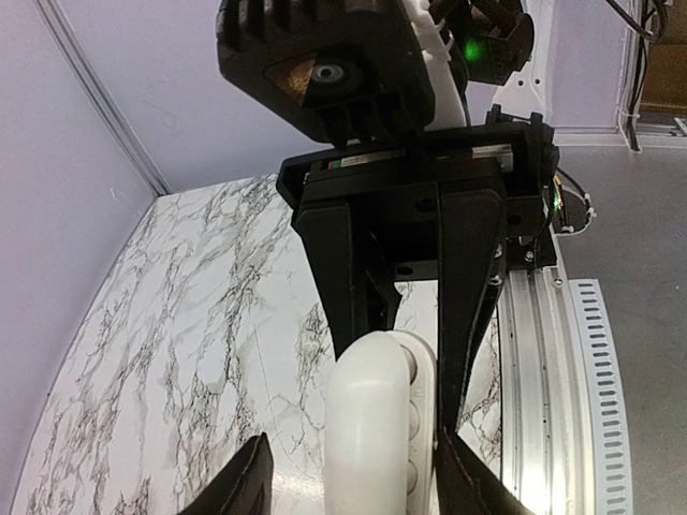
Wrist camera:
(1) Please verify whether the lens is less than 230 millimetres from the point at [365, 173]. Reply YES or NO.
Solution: YES
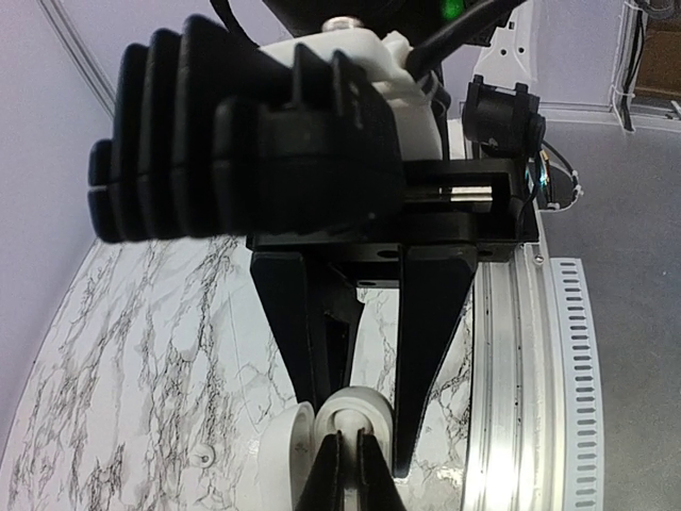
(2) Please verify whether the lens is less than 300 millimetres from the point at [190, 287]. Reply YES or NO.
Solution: NO
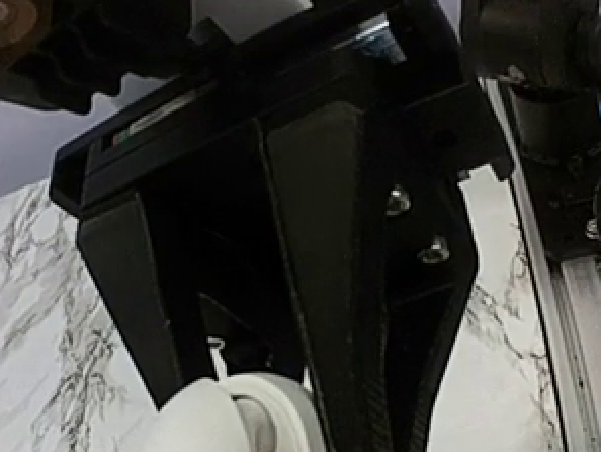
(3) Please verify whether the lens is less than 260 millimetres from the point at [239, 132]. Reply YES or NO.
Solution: YES
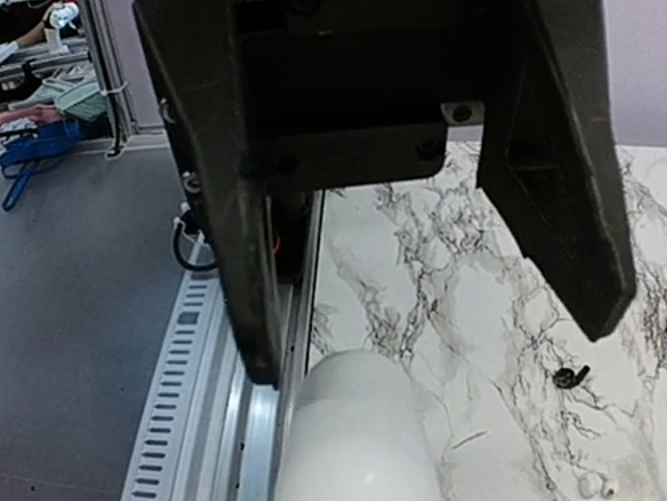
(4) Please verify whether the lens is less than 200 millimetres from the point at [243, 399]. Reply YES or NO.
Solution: NO
